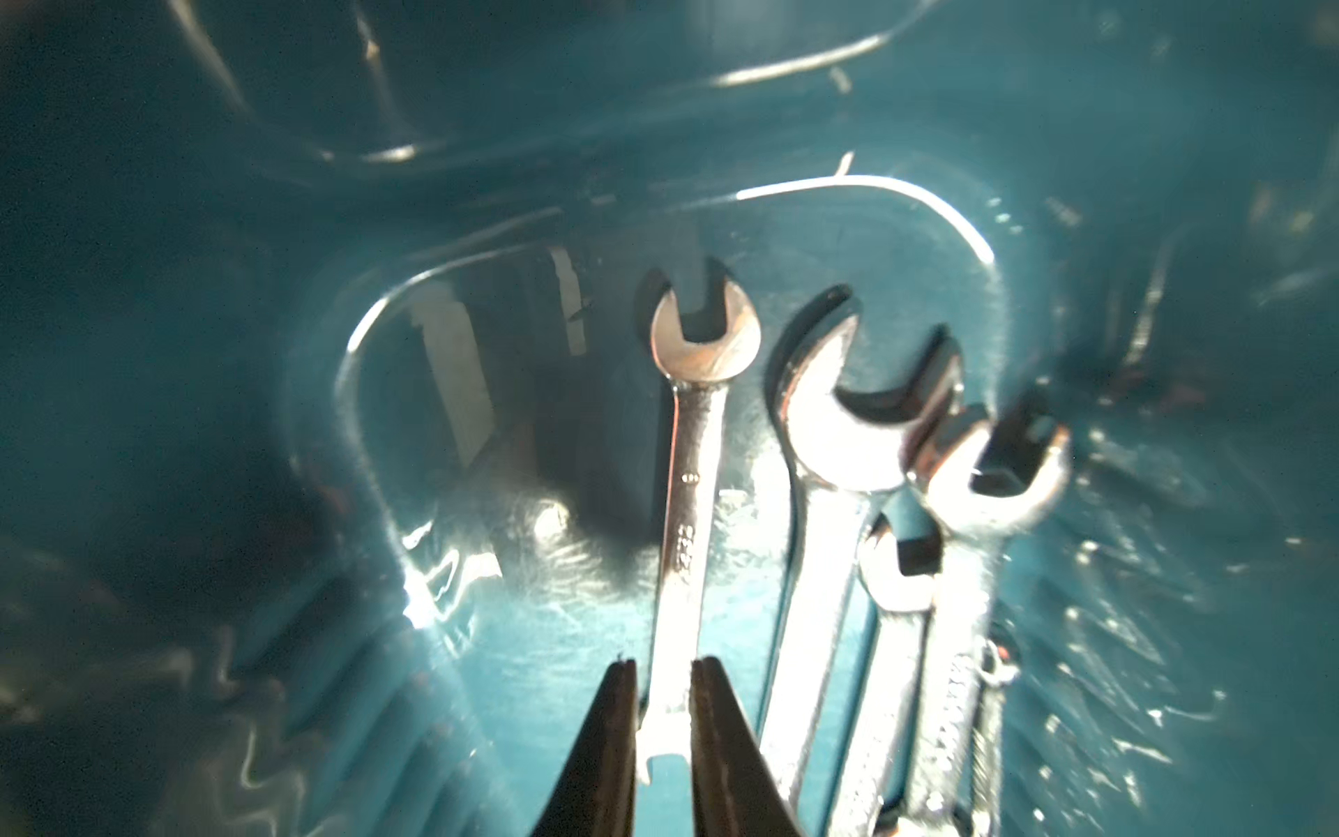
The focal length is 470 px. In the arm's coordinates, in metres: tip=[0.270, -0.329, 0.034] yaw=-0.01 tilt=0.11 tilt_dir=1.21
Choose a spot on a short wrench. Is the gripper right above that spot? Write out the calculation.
Short wrench: at (1001, 658)
Spot straight below the gripper: (663, 620)
Gap right in the picture ≈ 0.081 m
Gap up in the picture ≈ -0.009 m
Picture right, in the arm's axes = (cos(yaw), sin(yaw)) = (cos(-0.01), sin(-0.01)) = (1.000, -0.010)
Picture up, in the arm's axes = (-sin(yaw), cos(yaw)) = (0.010, 1.000)
Move = gap right × picture right + gap up × picture up = 0.081 × (1.000, -0.010) + (-0.009) × (0.010, 1.000) = (0.081, -0.010) m
Target = tip + move = (0.270, -0.329) + (0.081, -0.010) = (0.351, -0.339) m
Length of the move = √(0.081² + (-0.010)²) = 0.082 m
Lined up (within 0.02 m)? 0.082 ≥ 0.02, so no
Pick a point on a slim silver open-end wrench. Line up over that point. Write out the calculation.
Slim silver open-end wrench: at (699, 367)
Spot straight below the gripper: (663, 620)
Gap right in the picture ≈ 0.007 m
Gap up in the picture ≈ 0.058 m
Picture right, in the arm's axes = (cos(yaw), sin(yaw)) = (cos(-0.01), sin(-0.01)) = (1.000, -0.010)
Picture up, in the arm's axes = (-sin(yaw), cos(yaw)) = (0.010, 1.000)
Move = gap right × picture right + gap up × picture up = 0.007 × (1.000, -0.010) + 0.058 × (0.010, 1.000) = (0.008, 0.058) m
Target = tip + move = (0.270, -0.329) + (0.008, 0.058) = (0.278, -0.271) m
Length of the move = √(0.008² + 0.058²) = 0.059 m
Already lined up (within 0.02 m)? 0.059 ≥ 0.02, so no
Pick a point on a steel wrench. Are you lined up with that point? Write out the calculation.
Steel wrench: at (978, 521)
Spot straight below the gripper: (663, 620)
Gap right in the picture ≈ 0.063 m
Gap up in the picture ≈ 0.030 m
Picture right, in the arm's axes = (cos(yaw), sin(yaw)) = (cos(-0.01), sin(-0.01)) = (1.000, -0.010)
Picture up, in the arm's axes = (-sin(yaw), cos(yaw)) = (0.010, 1.000)
Move = gap right × picture right + gap up × picture up = 0.063 × (1.000, -0.010) + 0.030 × (0.010, 1.000) = (0.063, 0.029) m
Target = tip + move = (0.270, -0.329) + (0.063, 0.029) = (0.333, -0.300) m
Length of the move = √(0.063² + 0.029²) = 0.069 m
Lined up (within 0.02 m)? 0.069 ≥ 0.02, so no
